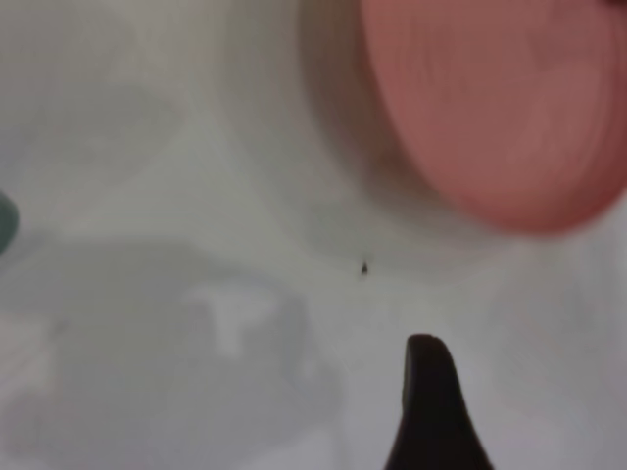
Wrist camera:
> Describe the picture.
A blurry view of a pale, shadowed surface with a pinkish-red rounded object at the upper right, a small dark speck near the middle, a dark pointed shape at the bottom and a bit of something dark green at the left edge.
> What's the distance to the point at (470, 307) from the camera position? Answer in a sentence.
The point at (470, 307) lies at roughly 325 millimetres from the camera.
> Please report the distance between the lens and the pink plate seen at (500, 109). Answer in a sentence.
The camera is separated from the pink plate seen at (500, 109) by 323 millimetres.
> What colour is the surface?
Greyish white
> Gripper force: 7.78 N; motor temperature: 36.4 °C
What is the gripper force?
The gripper force is 7.78 N.
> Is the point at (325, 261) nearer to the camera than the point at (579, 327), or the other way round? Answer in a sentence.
Out of the point at (579, 327) and the point at (325, 261), closest to the camera is the point at (325, 261).
